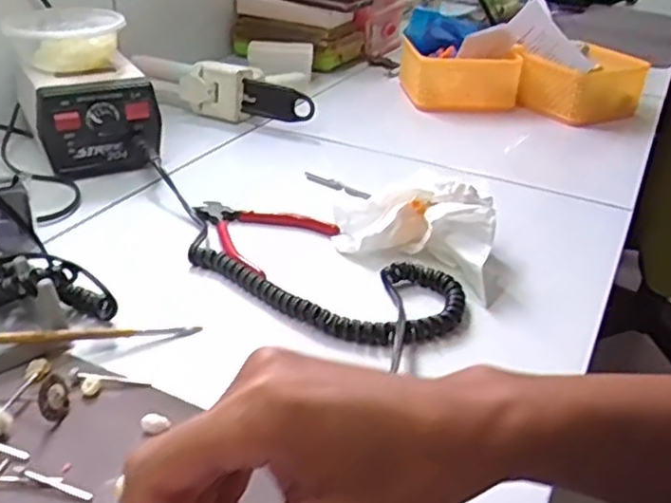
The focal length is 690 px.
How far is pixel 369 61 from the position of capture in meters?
1.017

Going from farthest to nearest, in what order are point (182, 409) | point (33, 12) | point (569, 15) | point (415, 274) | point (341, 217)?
point (569, 15) > point (33, 12) > point (341, 217) > point (415, 274) > point (182, 409)

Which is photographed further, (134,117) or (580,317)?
(580,317)

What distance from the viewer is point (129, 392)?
1.278 ft

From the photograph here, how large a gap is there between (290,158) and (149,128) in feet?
0.540

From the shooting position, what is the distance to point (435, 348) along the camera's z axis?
43.9cm

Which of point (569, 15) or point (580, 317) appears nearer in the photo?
point (580, 317)

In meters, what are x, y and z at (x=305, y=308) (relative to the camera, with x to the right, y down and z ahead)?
(-0.020, 0.038, 0.456)

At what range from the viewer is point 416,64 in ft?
2.739

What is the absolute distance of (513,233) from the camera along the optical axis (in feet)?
2.428

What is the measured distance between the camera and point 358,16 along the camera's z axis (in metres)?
0.989

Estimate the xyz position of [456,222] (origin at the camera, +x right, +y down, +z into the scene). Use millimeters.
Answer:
(89, -21, 506)

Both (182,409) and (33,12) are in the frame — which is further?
(33,12)

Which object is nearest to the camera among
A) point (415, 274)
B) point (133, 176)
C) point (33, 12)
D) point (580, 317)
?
point (415, 274)

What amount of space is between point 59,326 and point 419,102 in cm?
56.6

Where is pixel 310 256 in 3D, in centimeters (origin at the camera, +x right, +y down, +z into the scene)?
(-2.0, 0.4, 55.5)

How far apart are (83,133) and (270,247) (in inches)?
7.66

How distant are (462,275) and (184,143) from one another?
1.257ft

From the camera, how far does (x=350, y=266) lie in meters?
0.534

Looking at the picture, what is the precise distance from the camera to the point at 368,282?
0.528m

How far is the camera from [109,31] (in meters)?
0.637

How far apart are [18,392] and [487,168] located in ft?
2.344

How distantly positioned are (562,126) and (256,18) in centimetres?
44.7
